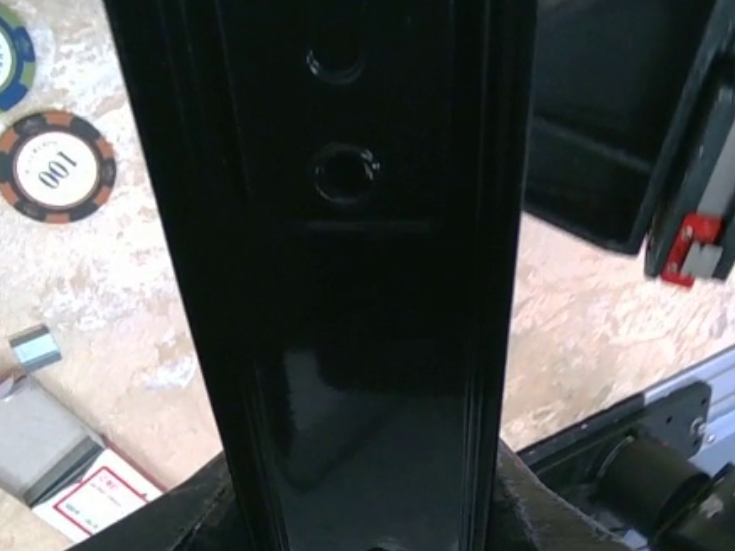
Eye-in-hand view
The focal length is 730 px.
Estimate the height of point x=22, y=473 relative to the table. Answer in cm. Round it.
0
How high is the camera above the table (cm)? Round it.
28
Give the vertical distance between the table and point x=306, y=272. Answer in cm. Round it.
22
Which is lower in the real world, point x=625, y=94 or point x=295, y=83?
point x=625, y=94
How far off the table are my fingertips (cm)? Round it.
18
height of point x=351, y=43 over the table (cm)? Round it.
22
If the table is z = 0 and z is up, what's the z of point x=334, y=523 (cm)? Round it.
21
